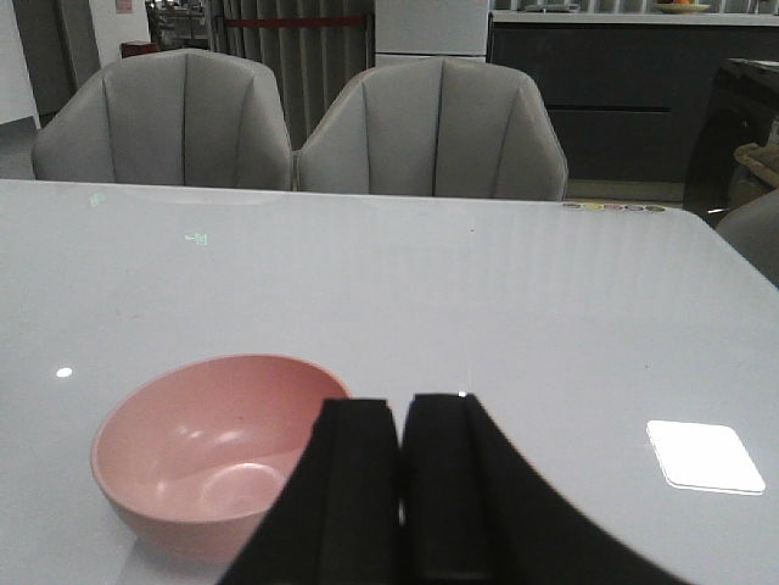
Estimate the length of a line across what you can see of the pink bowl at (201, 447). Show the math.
True size ~ 12.5 cm
Opposite edges: (137, 534), (263, 354)
Apparent size = sqrt((263 - 137)**2 + (534 - 354)**2) = 220 px
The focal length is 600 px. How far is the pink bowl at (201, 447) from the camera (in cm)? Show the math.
Depth = focal length * true size / apparent size = 600 * 12.5 / 220 = 34.1 cm
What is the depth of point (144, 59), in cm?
117.0
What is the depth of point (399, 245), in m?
0.702
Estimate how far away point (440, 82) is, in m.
1.129
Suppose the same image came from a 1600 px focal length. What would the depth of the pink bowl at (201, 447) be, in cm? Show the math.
Depth = focal length * true size / apparent size = 1600 * 12.5 / 220 = 90.9 cm
